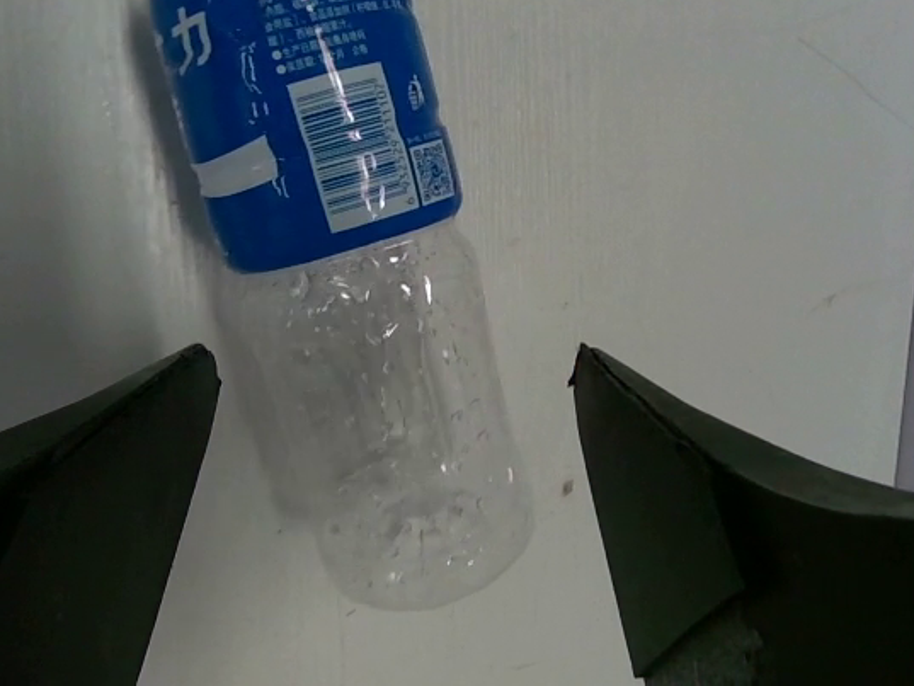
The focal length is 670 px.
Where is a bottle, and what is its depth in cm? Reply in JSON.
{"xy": [283, 17], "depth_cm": 13.5}
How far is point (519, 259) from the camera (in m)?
0.238
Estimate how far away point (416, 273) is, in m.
0.159
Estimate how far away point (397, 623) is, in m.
0.241
